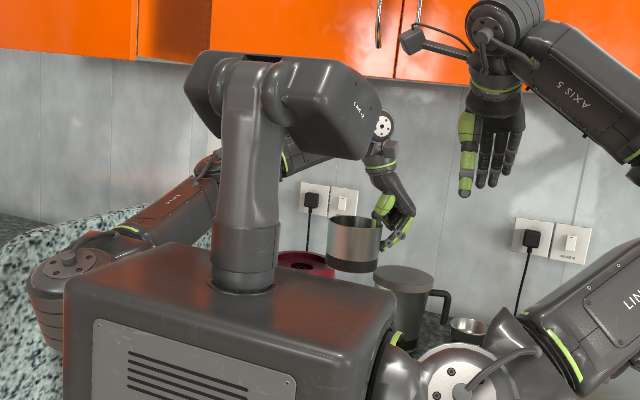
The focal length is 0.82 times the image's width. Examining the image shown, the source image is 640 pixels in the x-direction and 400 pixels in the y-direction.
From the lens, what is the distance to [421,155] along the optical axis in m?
1.307

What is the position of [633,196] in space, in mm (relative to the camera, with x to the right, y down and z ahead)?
(686, -8, 1158)

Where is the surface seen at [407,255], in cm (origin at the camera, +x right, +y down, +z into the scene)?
(22.4, 14.2, 135.7)

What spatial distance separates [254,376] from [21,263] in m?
0.718

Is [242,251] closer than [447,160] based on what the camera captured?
Yes

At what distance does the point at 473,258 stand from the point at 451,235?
0.251ft

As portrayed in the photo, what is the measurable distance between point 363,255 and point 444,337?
0.389 m

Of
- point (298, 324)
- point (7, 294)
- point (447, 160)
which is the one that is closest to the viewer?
point (298, 324)

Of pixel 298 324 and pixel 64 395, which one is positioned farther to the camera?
pixel 64 395

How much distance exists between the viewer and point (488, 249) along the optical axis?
1284 millimetres

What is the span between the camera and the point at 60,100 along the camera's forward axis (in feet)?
5.516

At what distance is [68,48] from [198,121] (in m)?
0.391

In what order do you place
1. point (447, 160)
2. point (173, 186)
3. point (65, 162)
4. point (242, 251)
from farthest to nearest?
point (65, 162) → point (173, 186) → point (447, 160) → point (242, 251)

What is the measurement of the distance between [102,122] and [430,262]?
1074 millimetres

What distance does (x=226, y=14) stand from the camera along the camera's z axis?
1.080 meters

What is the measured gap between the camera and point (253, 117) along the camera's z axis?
0.456 metres

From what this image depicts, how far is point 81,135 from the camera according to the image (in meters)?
1.672

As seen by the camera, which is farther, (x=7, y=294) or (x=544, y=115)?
(x=544, y=115)

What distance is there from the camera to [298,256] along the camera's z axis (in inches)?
45.12

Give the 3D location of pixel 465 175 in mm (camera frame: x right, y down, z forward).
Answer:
(179, -30, 652)

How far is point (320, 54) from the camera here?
3.356 feet

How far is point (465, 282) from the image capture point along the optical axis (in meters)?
1.315

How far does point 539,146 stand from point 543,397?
2.906 ft
